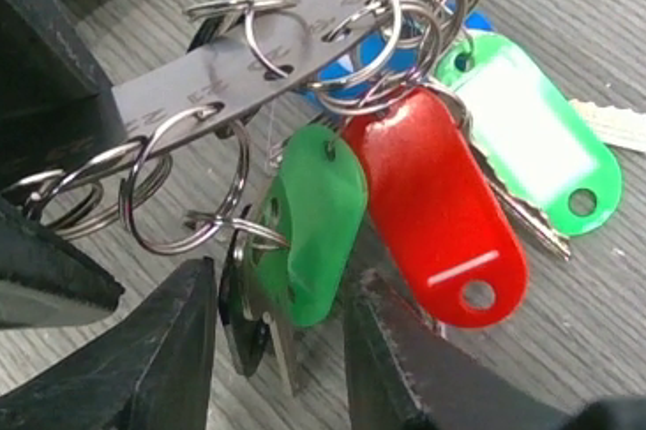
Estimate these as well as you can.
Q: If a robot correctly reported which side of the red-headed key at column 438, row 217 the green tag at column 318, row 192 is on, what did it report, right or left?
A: left
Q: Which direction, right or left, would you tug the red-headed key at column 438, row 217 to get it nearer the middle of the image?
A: left
